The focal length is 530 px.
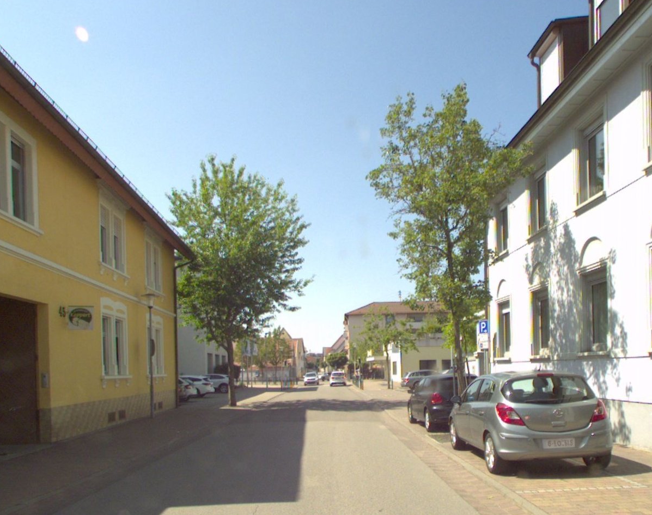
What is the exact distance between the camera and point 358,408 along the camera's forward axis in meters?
21.4

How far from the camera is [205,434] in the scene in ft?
48.4

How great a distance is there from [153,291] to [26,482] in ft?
43.9

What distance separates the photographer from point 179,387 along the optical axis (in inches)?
934

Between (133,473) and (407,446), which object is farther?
(407,446)

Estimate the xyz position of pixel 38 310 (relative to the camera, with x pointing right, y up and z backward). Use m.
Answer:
(-6.58, -1.23, -12.13)

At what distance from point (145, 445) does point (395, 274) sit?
7.65 metres

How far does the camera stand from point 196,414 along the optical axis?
2112 cm

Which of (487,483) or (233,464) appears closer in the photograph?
(487,483)

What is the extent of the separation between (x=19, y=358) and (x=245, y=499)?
8.44m

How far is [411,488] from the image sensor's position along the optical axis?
6849mm

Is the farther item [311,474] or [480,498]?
[311,474]

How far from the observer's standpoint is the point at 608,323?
1038 cm

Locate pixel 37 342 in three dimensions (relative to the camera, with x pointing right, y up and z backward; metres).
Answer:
(-6.92, -2.03, -12.54)

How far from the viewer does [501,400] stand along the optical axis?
7221mm

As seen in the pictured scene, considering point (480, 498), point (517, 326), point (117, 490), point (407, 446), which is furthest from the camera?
point (517, 326)

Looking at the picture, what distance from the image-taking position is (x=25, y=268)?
38.2ft

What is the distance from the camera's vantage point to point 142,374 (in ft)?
62.3

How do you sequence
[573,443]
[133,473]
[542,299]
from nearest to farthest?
[573,443] < [133,473] < [542,299]

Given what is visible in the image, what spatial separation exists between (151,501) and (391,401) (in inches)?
730

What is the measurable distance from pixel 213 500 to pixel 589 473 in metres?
5.34

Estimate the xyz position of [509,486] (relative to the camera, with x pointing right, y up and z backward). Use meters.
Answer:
(2.46, -3.00, -6.60)

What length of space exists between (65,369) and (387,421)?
938 cm
